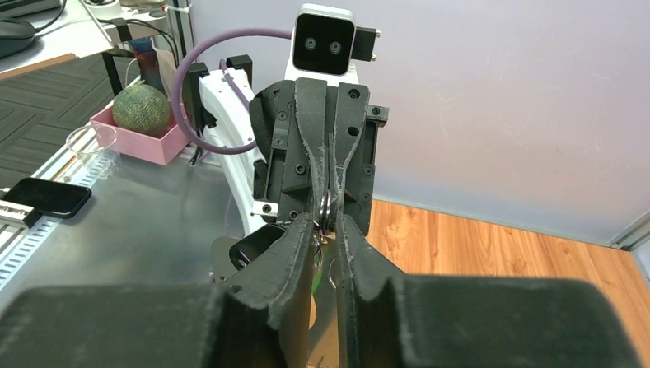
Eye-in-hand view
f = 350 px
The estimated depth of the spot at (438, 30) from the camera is 22.8 inches.
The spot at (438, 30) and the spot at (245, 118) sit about 14.4 inches from each other.
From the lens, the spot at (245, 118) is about 17.0 inches away.
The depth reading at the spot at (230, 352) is 1.7 inches.
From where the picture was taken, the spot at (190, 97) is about 19.2 inches away.
